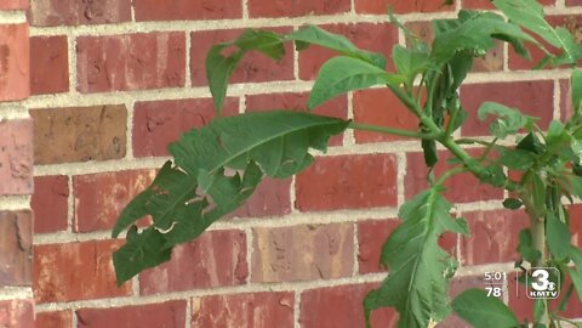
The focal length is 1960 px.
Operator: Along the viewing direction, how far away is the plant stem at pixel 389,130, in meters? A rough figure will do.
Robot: 2.85 meters
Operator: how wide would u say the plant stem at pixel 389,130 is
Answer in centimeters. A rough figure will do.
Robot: 1 centimeter
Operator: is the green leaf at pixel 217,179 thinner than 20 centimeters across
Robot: Yes
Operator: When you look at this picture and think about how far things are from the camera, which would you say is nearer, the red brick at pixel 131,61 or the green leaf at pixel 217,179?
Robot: The green leaf
